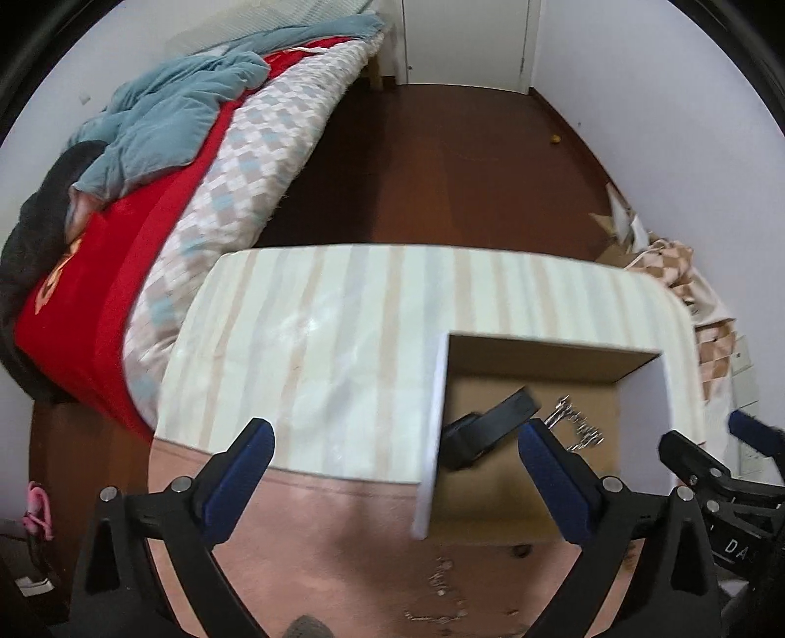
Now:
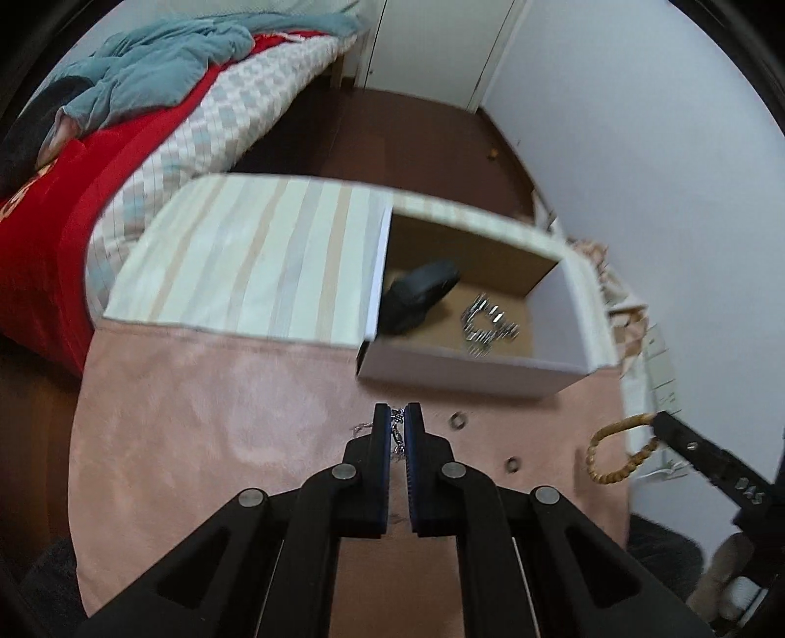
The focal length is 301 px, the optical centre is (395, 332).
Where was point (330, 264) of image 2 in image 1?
[384, 377]
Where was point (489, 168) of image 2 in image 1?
[555, 157]
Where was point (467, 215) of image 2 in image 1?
[547, 272]
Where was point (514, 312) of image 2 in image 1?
[601, 406]
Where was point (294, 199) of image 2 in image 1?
[334, 282]
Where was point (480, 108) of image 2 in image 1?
[531, 88]
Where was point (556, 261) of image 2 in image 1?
[654, 355]
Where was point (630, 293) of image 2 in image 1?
[718, 303]
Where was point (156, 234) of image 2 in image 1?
[191, 337]
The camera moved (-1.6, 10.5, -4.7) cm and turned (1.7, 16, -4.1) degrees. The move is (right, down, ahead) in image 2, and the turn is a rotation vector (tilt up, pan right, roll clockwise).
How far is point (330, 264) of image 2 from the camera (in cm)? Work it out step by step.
Match in image 1: (384, 377)
Lens distortion: small
Corrected for the turn = (384, 377) rotated by (-1.7, -16, 4.1) degrees = (293, 385)
Parallax in y = 385 - 264 = 121 px
Pixels from centre = 385 - 332 = 53 px
Depth = (focal length * move down - pixels from centre * move ahead) / parallax = (301 * 10.5 - 53 * (-4.7)) / 121 = (3160.5 - (-249.1)) / 121 = 3409.6 / 121 = 28.2 cm
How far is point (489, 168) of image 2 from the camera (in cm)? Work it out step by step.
Match in image 1: (555, 157)
Lens distortion: too large to triangulate
Estimated depth ~ 136.6 cm
